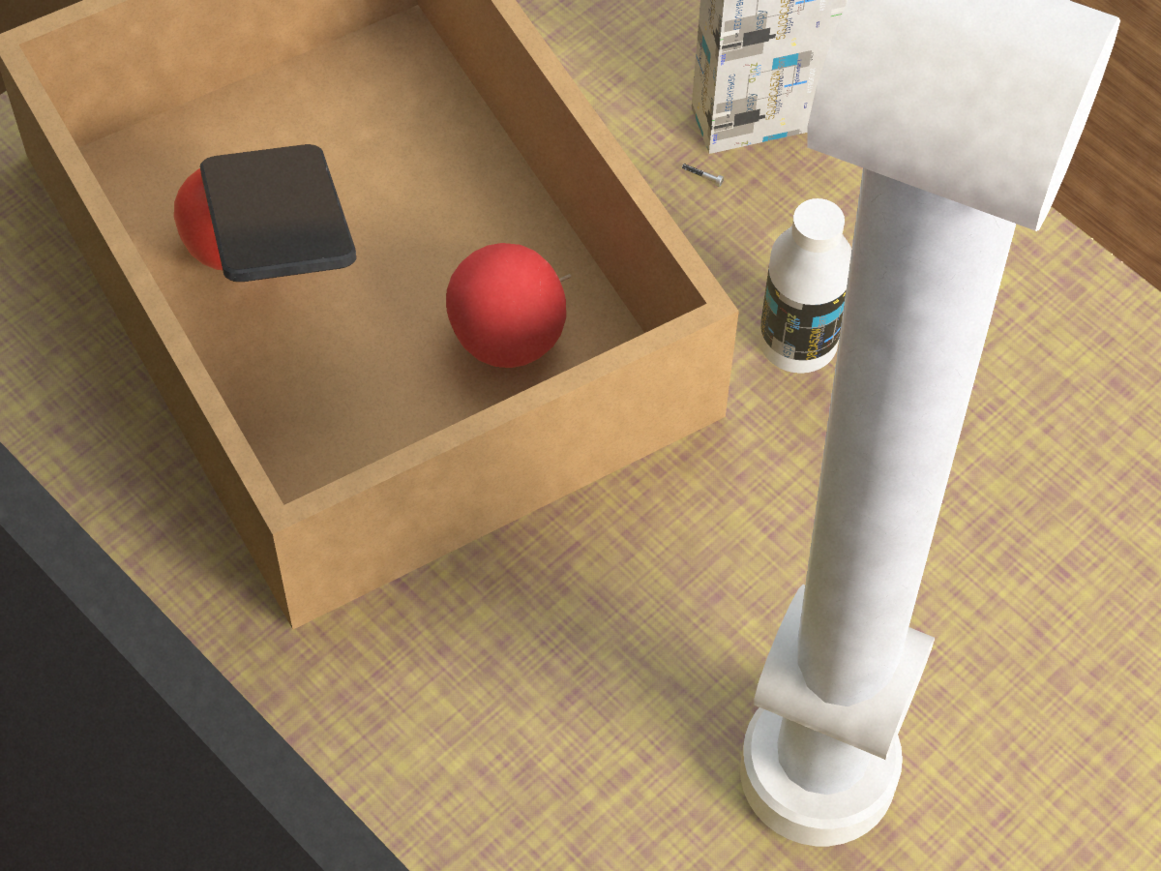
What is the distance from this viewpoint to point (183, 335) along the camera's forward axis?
1.36 meters

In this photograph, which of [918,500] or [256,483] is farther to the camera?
[256,483]

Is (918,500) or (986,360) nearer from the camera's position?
(918,500)

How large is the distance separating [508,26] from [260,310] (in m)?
0.24

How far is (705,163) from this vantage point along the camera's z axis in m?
1.58

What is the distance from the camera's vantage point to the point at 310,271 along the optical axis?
4.463 feet

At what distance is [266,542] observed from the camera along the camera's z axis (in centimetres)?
133.3

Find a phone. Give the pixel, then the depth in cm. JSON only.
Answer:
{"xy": [276, 213], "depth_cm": 141.0}

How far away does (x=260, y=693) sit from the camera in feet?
4.52

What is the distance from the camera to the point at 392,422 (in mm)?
1468

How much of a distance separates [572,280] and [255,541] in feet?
0.94

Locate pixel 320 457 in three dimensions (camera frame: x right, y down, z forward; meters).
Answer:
(-0.160, 0.013, 1.455)

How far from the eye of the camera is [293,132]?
1.58 metres

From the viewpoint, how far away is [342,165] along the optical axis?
156.8 centimetres

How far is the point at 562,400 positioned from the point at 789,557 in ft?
0.60

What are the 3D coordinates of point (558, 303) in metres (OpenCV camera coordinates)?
(-0.013, -0.081, 1.447)

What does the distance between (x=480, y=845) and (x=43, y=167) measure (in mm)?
529

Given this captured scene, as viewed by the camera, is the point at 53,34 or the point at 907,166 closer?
the point at 907,166
